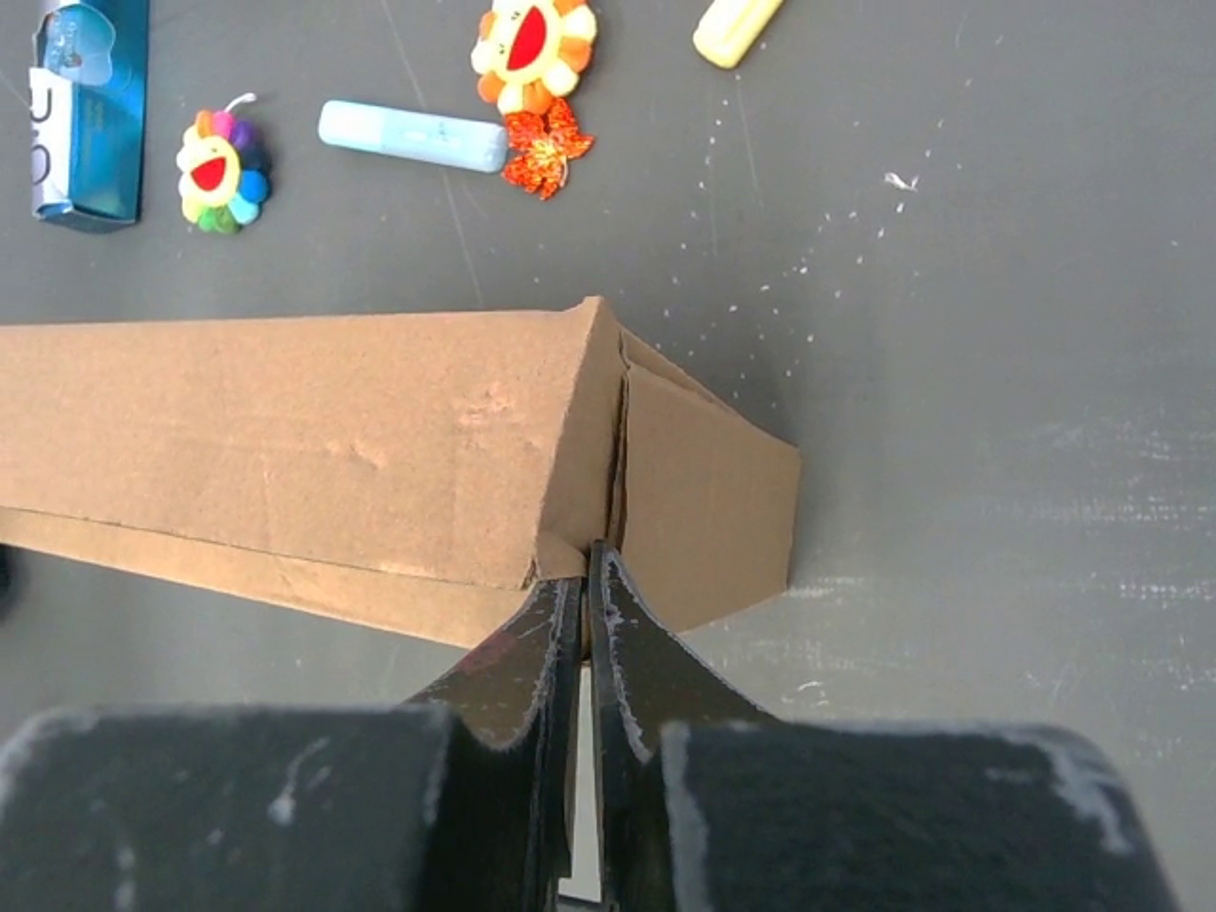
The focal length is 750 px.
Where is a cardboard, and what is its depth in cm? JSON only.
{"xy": [390, 474], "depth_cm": 14.6}
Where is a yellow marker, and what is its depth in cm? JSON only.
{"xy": [719, 37], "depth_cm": 31.6}
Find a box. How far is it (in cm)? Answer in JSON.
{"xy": [90, 42], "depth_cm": 47.6}
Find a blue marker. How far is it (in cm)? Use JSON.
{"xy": [407, 133], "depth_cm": 38.3}
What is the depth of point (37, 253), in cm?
55.4
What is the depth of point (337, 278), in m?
0.423
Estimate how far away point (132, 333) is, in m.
0.207
